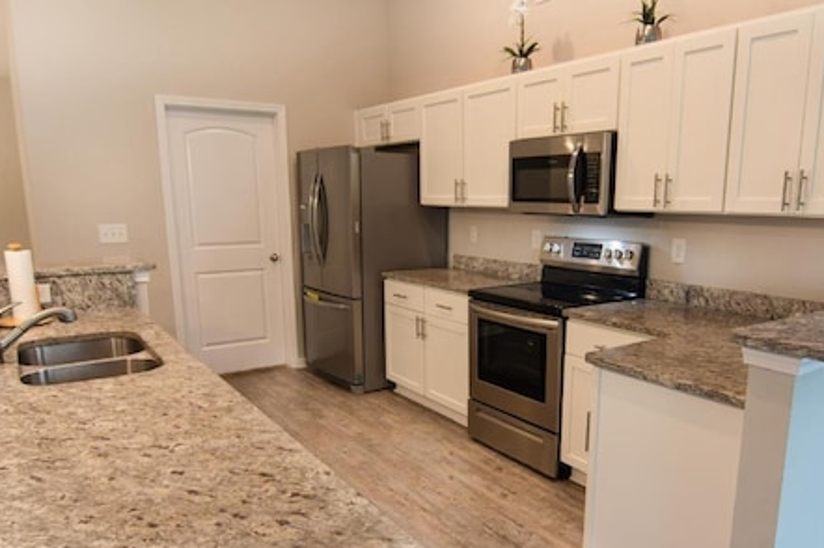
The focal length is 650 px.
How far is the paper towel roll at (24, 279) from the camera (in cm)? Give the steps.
Endpoints: (13, 242), (23, 322)
Real size: about 30.5 cm
Size in pixels = sqrt((23 - 13)^2 + (322 - 242)^2) = 81 px
Distance = focal length * real size / size in pixels = 650 * 30.5 / 81 = 244.8 cm
